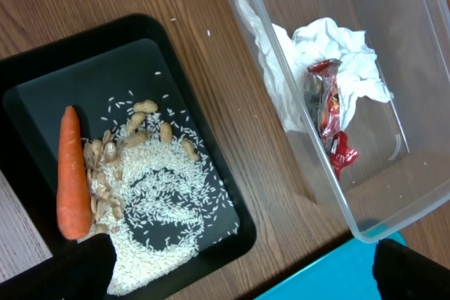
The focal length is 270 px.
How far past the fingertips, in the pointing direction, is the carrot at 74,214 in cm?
14.3

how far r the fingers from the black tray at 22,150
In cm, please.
29.0

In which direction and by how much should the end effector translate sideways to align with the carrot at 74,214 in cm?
left by 16.9

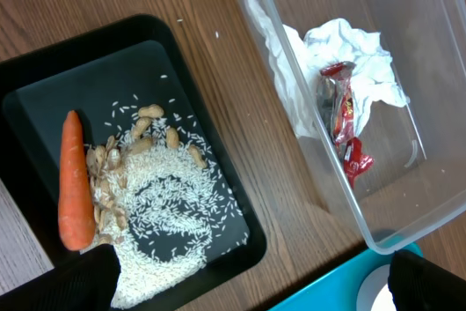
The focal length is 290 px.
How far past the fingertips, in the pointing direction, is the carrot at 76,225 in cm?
14.3

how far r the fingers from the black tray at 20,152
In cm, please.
29.4

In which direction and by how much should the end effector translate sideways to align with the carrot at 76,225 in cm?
left by 16.9

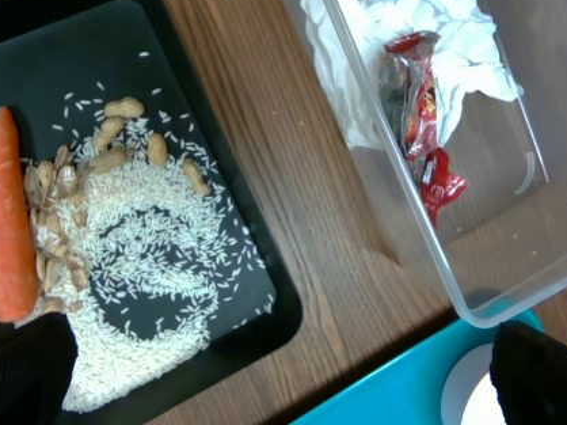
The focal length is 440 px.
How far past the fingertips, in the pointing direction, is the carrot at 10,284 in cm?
14.3

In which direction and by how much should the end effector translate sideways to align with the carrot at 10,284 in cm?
left by 16.9

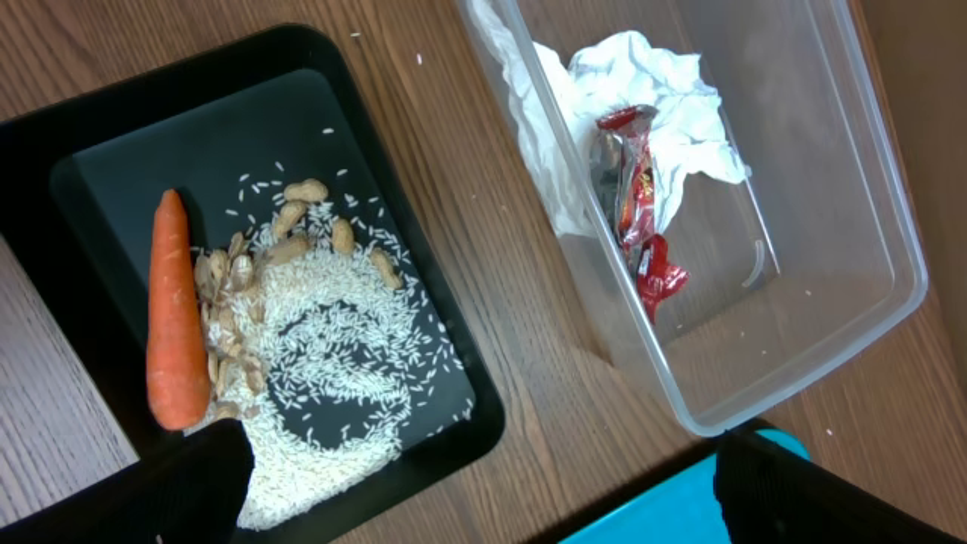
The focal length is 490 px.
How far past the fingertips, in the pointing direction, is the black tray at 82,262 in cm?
17.7

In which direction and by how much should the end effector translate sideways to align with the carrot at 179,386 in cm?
left by 16.9

